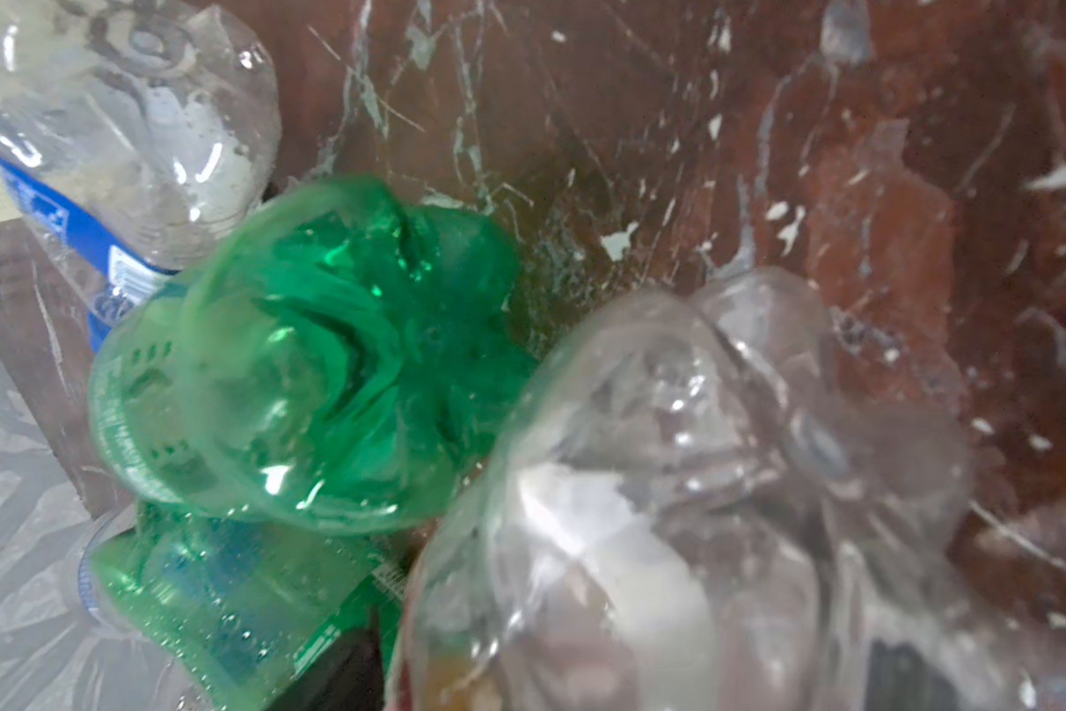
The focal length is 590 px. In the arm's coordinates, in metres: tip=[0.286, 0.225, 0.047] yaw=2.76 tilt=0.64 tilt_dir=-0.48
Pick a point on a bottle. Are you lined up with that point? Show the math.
Bottle: at (120, 91)
Spot straight below the gripper: (714, 517)
Gap right in the image ≈ -0.132 m
Gap up in the image ≈ 0.075 m
Image right, in the arm's axes = (cos(yaw), sin(yaw)) = (cos(2.76), sin(2.76)) = (-0.928, 0.372)
Image up, in the arm's axes = (-sin(yaw), cos(yaw)) = (-0.372, -0.928)
Move = gap right * image right + gap up * image up = -0.132 * (-0.928, 0.372) + 0.075 * (-0.372, -0.928) = (0.095, -0.119) m
New position = tip + move = (0.286, 0.225) + (0.095, -0.119) = (0.381, 0.106) m
Length of the move = sqrt(0.095^2 + (-0.119)^2) = 0.152 m
Lined up (within 0.02 m)? 0.152 >= 0.02, so no
